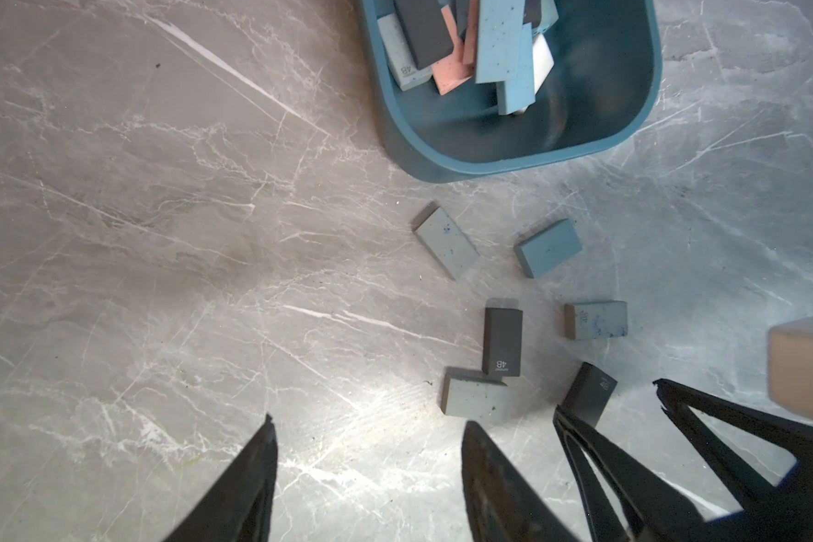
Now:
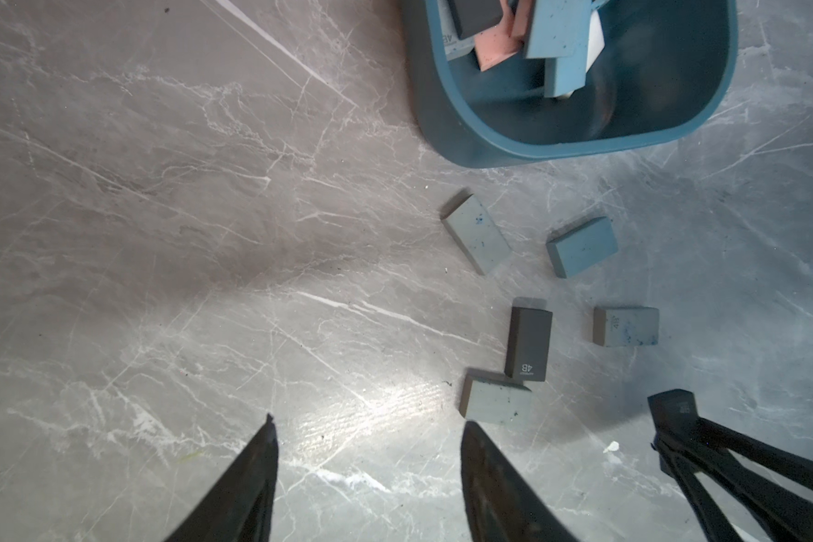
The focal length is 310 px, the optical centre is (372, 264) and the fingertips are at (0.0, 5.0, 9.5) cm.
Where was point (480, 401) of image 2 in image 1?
[459, 397]
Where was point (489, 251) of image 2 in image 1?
[457, 258]
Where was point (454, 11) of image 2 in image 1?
[410, 45]
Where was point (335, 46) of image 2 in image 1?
[307, 83]
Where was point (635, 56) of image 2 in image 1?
[582, 70]
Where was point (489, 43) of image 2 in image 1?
[445, 70]
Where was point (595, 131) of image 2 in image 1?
[551, 141]
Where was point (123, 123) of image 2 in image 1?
[123, 165]
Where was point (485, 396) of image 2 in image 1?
[463, 393]
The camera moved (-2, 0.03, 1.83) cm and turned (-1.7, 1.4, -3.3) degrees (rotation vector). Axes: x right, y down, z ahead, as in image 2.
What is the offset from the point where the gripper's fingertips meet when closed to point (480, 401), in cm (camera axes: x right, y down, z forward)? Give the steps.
In image 1: (459, 397)
Lens distortion: small
Without the rotation = (459, 397) rotated by (1.7, -1.4, 3.3) degrees = (443, 390)
Shift in x = 443 - 480 = -37 px
Pixels from centre = 443 - 372 = 71 px
Depth = (focal length × move right - pixels from centre × move ahead) / shift = (310 × (-2) - 71 × 1.83) / (-37) = (-620 - 129.93) / (-37) = -749.93 / (-37) = 20.3 cm
Right of the camera ≈ 7.1 cm
Down from the camera ≈ 8.4 cm
From the fingertips = (right, down, depth) - fingertips = (7.1, 8.4, 20.3) - (0.0, 5.0, 9.5) = (7.1, 3.4, 10.8) cm
Would closing now pinch that exact spot? no
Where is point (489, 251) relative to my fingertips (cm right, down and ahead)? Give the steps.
In image 1: (457, 258)
Lens distortion: small
Without the rotation = (457, 258) rotated by (1.7, -1.4, 3.3) degrees = (449, 254)
Shift in x = 449 - 489 = -40 px
Pixels from centre = 449 - 372 = 77 px
Depth = (focal length × move right - pixels from centre × move ahead) / shift = (310 × (-2) - 77 × 1.83) / (-40) = (-620 - 140.91) / (-40) = -760.91 / (-40) = 19.0 cm
Right of the camera = (x - centre x) × depth / focal length = (489 - 372) × 19.0 / 310 = 7.2 cm
Down from the camera = (y - centre y) × depth / focal length = (251 - 264) × 19.0 / 310 = -0.8 cm
From the fingertips = (right, down, depth) - fingertips = (7.2, -0.8, 19.0) - (0.0, 5.0, 9.5) = (7.2, -5.8, 9.5) cm
Would closing now pinch that exact spot? no
